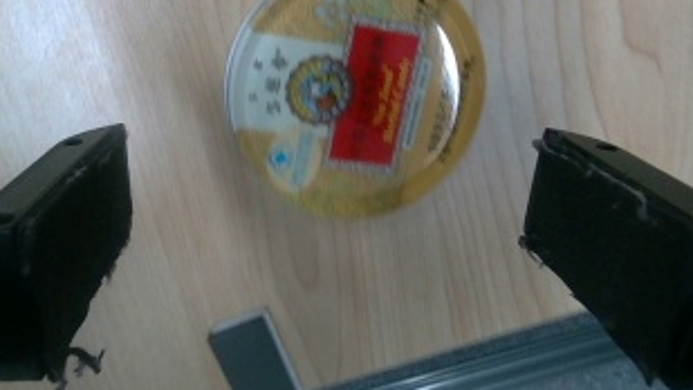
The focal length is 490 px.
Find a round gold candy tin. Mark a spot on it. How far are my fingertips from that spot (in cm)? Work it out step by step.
Where the fingertips would meet: pixel (318, 158), depth ≈ 11.2 cm
Round gold candy tin: pixel (355, 97), depth ≈ 12.8 cm
Ahead = object depth - fingertip depth = 12.8 - 11.2 = 1.6 cm
Right of the fingertips ≈ 1.1 cm
Down from the fingertips ≈ -1.5 cm
Straight-line distance = sqrt(ahead^2 + right^2 + down^2) = sqrt(1.6^2 + 1.1^2 + (-1.5)^2) = 2.5 cm
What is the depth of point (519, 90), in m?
0.161
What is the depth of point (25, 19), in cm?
13.3
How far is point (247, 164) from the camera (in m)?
0.154
